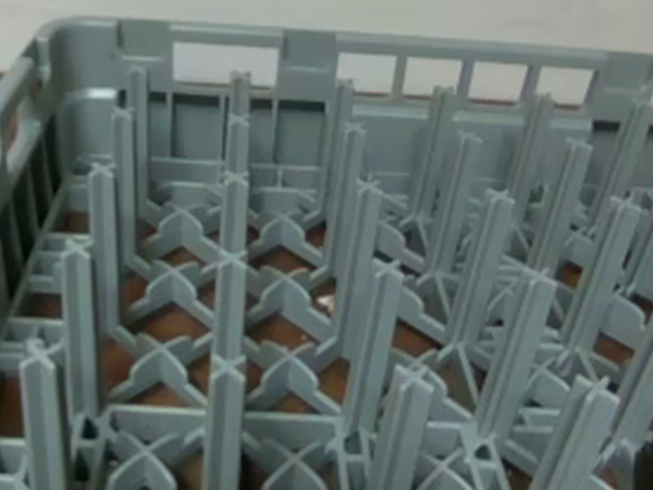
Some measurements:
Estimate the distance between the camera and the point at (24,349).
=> 31.8 cm.
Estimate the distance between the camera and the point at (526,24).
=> 60.1 cm.
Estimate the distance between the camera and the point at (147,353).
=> 32.0 cm.
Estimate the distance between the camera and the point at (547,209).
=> 40.1 cm.
